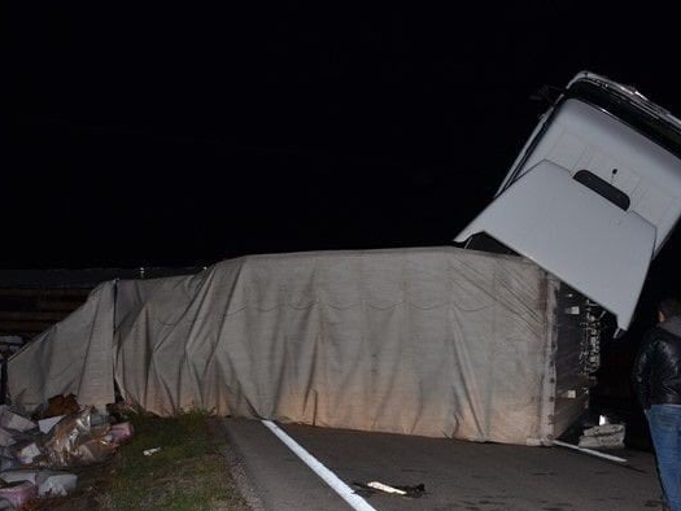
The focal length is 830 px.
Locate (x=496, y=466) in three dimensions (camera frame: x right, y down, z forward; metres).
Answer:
(1.50, 2.03, 7.96)

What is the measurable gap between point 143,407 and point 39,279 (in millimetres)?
7007

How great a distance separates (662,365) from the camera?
18.7 feet

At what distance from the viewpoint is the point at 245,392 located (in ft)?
35.2

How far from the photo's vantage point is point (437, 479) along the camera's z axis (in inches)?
284

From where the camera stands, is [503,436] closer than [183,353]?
Yes

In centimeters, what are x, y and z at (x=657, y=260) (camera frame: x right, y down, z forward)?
(429, 6, 1129)

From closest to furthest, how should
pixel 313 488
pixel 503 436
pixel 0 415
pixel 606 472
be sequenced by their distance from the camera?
1. pixel 313 488
2. pixel 606 472
3. pixel 503 436
4. pixel 0 415

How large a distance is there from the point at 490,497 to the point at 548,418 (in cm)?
292

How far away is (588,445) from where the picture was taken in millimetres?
9509

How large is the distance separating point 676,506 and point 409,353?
452cm

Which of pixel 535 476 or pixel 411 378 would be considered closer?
pixel 535 476

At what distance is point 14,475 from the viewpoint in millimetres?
9000

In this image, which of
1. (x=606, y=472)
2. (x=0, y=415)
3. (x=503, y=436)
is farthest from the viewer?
(x=0, y=415)

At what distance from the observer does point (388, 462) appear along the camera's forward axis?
800 cm

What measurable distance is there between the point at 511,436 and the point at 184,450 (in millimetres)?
3616

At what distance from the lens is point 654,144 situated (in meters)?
9.76

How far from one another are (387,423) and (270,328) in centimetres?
194

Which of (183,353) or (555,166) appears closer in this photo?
(555,166)

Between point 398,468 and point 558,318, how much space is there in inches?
113

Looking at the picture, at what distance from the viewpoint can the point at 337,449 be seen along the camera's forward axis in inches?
341

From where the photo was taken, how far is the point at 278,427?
10.1 m

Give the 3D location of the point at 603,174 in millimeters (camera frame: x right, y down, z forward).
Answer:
(3030, -930, 9600)
